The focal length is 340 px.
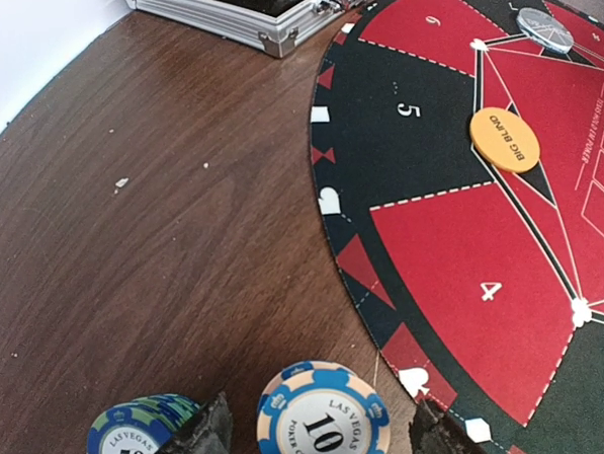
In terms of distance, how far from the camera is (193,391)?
140 millimetres

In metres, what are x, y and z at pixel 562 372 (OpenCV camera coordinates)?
(0.133, 0.073, 0.127)

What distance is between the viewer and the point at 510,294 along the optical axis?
0.146 metres

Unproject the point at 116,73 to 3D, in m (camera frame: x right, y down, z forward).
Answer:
(-0.150, -0.124, 0.230)

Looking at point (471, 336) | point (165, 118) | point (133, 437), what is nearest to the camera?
point (133, 437)

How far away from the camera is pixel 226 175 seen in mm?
183

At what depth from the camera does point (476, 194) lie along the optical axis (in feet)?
0.552

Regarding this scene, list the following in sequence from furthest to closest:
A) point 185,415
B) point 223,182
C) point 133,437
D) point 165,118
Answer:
point 165,118
point 223,182
point 185,415
point 133,437

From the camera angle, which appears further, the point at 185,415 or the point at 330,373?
the point at 185,415

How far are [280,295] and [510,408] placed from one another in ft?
0.409

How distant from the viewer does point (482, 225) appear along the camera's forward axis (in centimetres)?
16.1

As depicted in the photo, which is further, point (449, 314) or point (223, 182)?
point (223, 182)

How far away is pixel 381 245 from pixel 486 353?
0.073 metres

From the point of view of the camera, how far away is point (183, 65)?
225 mm

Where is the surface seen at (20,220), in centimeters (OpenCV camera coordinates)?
(-19.6, -0.7, 18.3)

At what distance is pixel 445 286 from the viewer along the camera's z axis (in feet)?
0.492

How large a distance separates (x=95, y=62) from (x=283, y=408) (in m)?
0.307

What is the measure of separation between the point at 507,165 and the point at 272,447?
184 millimetres

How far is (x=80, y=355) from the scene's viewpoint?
147mm

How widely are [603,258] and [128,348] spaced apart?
27.1cm

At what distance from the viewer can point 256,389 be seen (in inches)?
5.47

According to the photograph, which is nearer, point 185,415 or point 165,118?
point 185,415

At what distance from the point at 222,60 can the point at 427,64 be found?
0.478 ft
